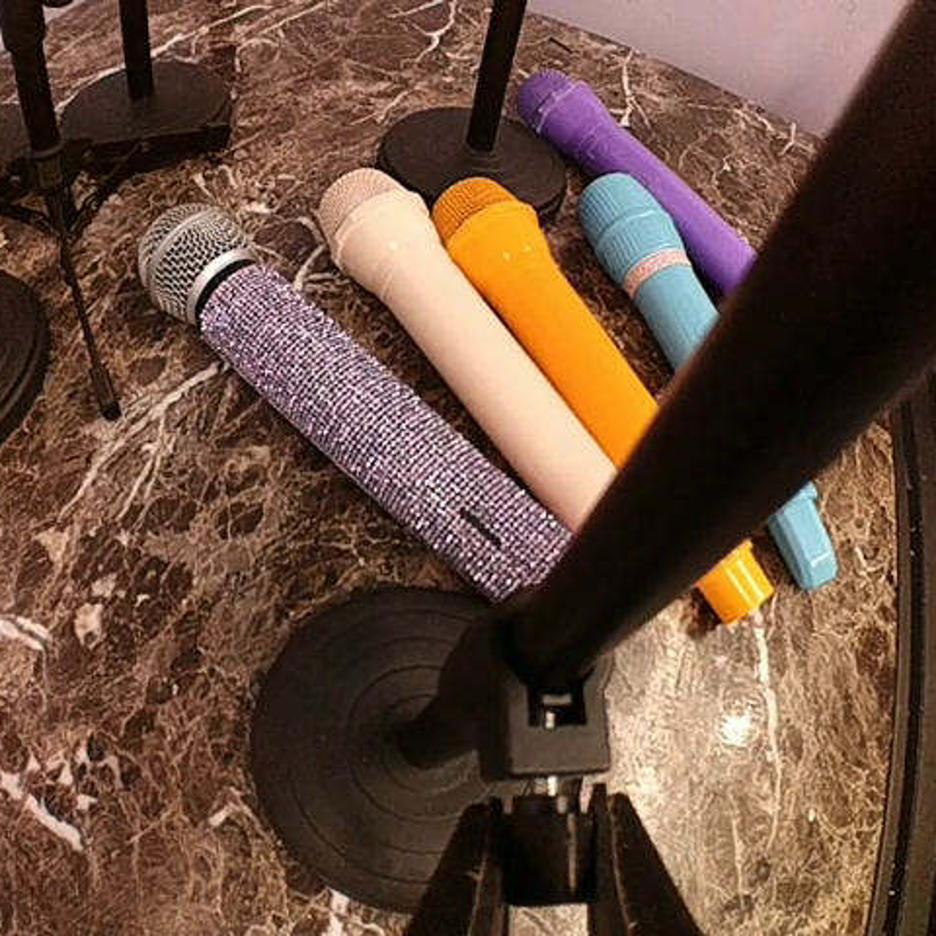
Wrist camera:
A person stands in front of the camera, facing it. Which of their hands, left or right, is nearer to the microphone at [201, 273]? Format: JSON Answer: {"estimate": "right"}
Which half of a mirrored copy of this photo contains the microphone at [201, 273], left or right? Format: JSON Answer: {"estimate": "right"}
